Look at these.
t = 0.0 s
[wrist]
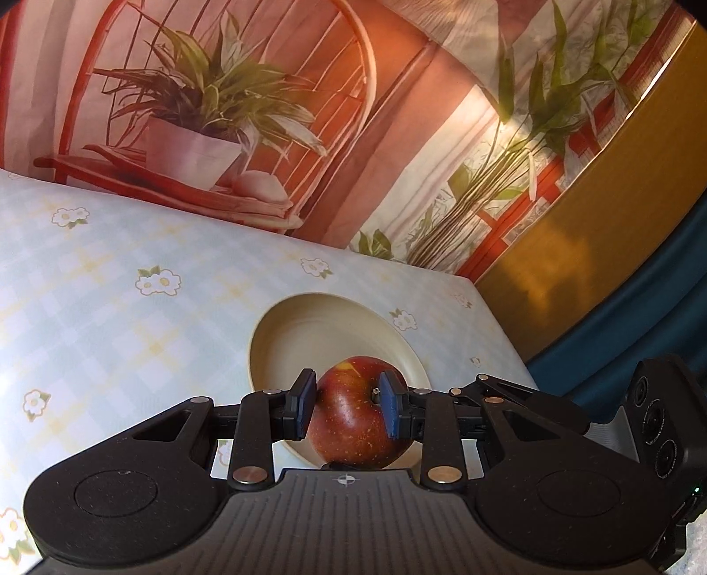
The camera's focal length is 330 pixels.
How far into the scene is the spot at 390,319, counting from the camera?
Approx. 430 mm
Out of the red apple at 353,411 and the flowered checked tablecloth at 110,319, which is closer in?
The red apple
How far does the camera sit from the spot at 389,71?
Approx. 363 mm
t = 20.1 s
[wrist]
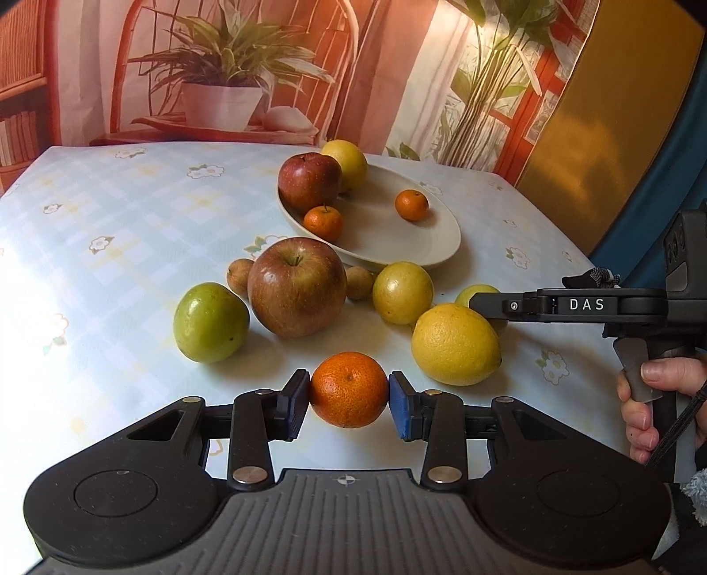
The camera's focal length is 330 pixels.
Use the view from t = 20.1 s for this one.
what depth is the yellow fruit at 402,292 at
Approx. 230 mm
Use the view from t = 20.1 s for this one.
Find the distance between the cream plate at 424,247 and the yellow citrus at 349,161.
Approx. 121 mm
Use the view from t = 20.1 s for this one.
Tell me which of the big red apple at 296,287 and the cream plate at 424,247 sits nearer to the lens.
The big red apple
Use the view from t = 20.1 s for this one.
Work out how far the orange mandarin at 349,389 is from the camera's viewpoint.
Approx. 139 mm
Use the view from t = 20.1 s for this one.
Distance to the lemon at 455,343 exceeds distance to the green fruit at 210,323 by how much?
Approx. 28 mm
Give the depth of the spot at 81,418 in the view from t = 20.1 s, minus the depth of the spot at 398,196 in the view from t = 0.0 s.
-415 mm
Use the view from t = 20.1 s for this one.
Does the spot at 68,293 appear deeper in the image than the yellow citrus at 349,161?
No
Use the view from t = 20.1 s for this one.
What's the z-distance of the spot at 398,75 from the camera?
Approx. 500 mm
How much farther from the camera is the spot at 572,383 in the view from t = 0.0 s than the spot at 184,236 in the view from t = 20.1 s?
430 mm
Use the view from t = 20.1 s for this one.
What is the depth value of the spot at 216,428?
Approx. 91 mm
